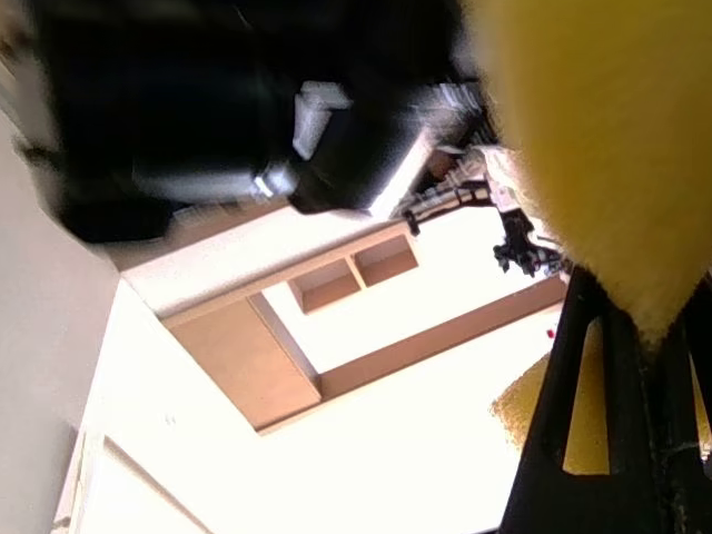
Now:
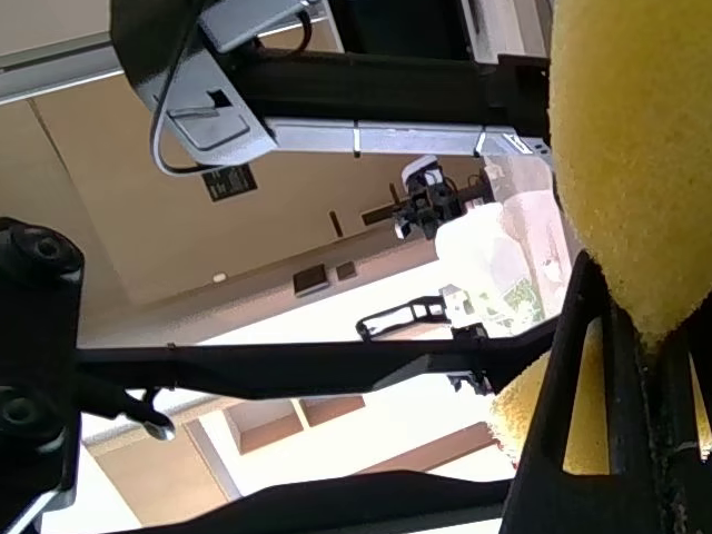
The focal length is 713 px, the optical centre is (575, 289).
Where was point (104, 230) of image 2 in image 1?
hidden
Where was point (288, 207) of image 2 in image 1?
hidden
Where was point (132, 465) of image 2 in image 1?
[205, 336]
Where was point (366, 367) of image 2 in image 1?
out of view
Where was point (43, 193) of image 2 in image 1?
hidden
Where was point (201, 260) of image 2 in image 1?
hidden
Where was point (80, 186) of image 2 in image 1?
hidden
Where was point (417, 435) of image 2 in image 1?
[469, 299]
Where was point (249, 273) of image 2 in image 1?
hidden
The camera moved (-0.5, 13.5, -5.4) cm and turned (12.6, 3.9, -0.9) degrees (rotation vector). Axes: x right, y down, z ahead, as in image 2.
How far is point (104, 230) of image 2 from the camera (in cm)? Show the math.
Same point in image 1: hidden, so can't triangulate
Depth by eye ≈ 393.7 cm
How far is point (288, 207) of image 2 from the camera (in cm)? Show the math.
Same point in image 1: hidden, so can't triangulate
Depth by eye ≈ 432.2 cm
